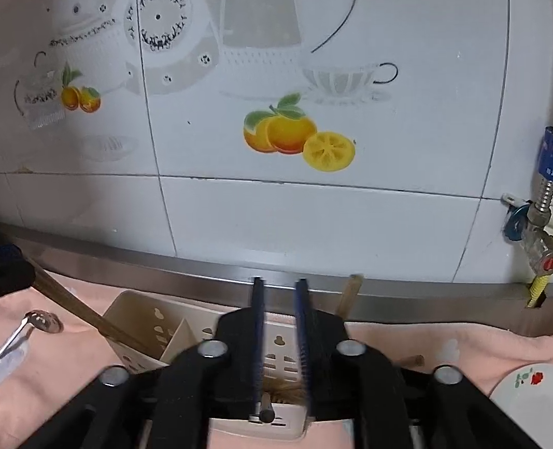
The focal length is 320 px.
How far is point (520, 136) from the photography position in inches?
8.80

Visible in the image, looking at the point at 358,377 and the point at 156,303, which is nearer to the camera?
the point at 358,377

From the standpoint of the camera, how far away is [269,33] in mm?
226

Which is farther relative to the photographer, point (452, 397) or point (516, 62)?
point (516, 62)

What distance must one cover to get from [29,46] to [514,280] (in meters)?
0.666

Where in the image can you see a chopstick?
(280, 396)

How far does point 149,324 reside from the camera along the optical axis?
1.013 ft

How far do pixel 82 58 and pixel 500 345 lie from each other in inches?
23.17

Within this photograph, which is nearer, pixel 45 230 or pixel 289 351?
pixel 289 351

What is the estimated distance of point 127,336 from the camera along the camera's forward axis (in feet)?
0.850

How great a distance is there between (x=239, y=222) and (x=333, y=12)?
0.740ft

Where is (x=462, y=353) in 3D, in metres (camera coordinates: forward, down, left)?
(0.333, 0.168, -0.235)

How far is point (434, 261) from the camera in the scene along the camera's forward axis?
317mm

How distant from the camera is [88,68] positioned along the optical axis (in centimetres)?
26.7

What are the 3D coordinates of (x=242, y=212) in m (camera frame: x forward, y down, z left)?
(0.329, -0.013, 0.035)

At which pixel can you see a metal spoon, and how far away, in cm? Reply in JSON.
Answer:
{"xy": [42, 321], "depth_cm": 37.9}

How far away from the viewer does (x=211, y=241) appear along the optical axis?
1.179 feet

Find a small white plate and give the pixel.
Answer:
(546,416)

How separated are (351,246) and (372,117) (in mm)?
137

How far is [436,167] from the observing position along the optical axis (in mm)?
261
